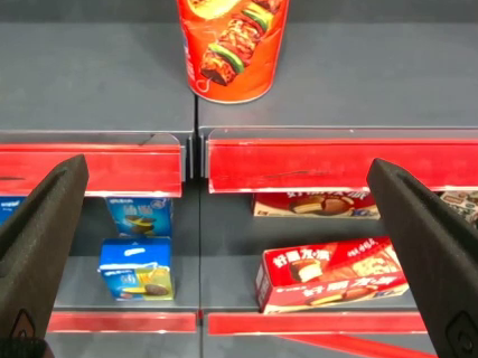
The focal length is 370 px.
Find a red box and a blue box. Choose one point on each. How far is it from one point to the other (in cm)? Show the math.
Red box: pixel (314, 275), depth ≈ 46.3 cm
Blue box: pixel (134, 262), depth ≈ 45.2 cm
Difference in the image plane ≈ 22.5 cm
Depth difference = 46.3 - 45.2 = 1.1 cm
Total distance = √(difference in the image plane² + depth difference²) = √(22.5² + 1.1²) = 22.5 cm
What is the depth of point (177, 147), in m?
0.24
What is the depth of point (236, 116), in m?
0.25
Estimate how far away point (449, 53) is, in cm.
29.0
